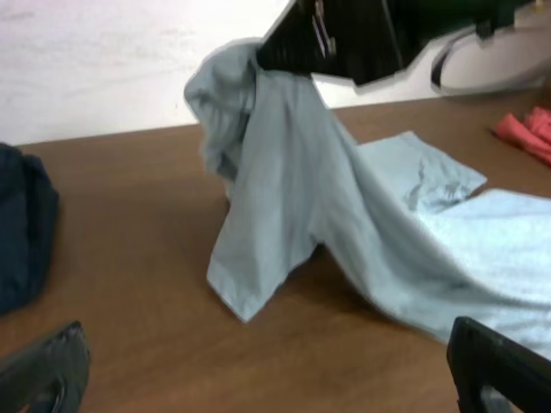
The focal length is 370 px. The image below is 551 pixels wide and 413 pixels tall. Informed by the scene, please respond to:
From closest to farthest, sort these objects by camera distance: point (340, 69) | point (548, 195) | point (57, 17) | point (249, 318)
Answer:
1. point (340, 69)
2. point (249, 318)
3. point (57, 17)
4. point (548, 195)

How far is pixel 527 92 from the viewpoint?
2.864 feet

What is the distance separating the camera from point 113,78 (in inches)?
21.03

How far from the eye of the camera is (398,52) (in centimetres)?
17.9

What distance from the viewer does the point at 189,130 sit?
0.602 m

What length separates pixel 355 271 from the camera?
30.5 cm

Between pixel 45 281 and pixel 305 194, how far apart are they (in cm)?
25.4

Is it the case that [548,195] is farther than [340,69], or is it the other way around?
[548,195]

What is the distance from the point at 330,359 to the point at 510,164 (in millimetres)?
472

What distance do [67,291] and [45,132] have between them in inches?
12.38

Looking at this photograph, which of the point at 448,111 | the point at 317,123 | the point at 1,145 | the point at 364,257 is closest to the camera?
the point at 317,123

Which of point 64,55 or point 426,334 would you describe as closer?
point 426,334

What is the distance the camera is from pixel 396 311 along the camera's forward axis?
1.081 ft

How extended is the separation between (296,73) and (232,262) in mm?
165

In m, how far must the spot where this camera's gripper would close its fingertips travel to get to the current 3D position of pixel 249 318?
0.241

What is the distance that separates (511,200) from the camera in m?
0.499

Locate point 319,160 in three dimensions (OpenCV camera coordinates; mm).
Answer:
(31, -33, 266)

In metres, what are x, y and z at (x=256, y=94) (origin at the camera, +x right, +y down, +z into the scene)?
(-0.013, -0.079, 0.262)

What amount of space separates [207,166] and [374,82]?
0.552 feet

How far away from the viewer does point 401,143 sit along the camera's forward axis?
1.984 feet

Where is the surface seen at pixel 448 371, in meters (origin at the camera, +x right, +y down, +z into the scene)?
(0.140, 0.134, 0.301)

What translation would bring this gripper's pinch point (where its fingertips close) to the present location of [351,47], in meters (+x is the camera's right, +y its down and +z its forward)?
(0.043, -0.120, 0.106)

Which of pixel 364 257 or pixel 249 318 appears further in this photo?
pixel 249 318

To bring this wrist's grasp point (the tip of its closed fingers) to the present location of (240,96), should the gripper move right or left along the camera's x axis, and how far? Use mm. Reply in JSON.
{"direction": "left", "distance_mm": 23}

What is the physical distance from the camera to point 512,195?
506 millimetres

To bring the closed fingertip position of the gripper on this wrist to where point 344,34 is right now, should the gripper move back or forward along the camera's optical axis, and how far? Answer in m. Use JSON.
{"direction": "forward", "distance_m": 0.106}

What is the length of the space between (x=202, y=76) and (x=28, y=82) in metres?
0.390
